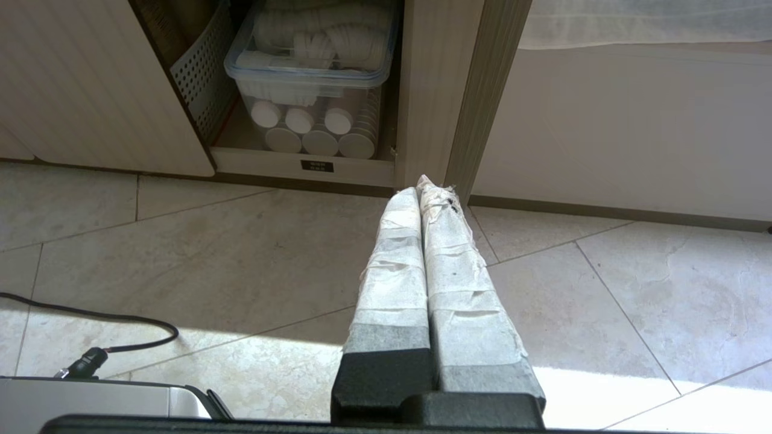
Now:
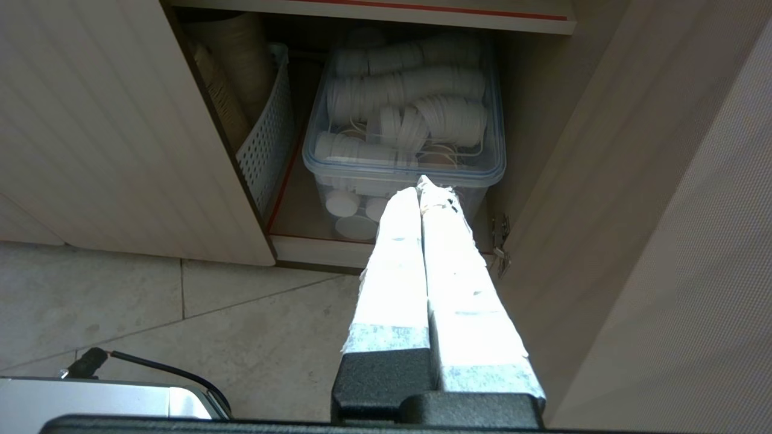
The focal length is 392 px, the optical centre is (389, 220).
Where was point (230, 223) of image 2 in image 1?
[168, 127]
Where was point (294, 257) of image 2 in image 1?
[230, 169]
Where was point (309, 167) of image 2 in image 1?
[230, 74]
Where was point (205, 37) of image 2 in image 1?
out of view
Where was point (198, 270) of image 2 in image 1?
[151, 185]
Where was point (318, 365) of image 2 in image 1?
[247, 255]
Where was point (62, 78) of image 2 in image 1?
out of view
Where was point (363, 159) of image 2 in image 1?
[273, 67]
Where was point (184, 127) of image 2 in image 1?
[116, 24]
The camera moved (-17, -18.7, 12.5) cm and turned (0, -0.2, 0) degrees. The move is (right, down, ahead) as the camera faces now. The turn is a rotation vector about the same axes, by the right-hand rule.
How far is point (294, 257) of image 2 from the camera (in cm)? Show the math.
In image 1: (230, 169)
Lens distortion: small
Corrected for the turn = (230, 169) rotated by (0, 0.2, 0) degrees = (232, 169)
Parallax in y = 169 − 257 = -88 px
Pixels from centre = 169 − 220 = -51 px
Depth = (focal length × move down − pixels from centre × move ahead) ÷ parallax = (392 × (-18.7) − (-51) × 12.5) ÷ (-88) = (-7330.4 − (-637.5)) ÷ (-88) = -6692.9 ÷ (-88) = 76.1 cm
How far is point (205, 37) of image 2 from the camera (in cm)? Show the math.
In image 1: out of view, so can't triangulate
Depth ≈ 57.6 cm
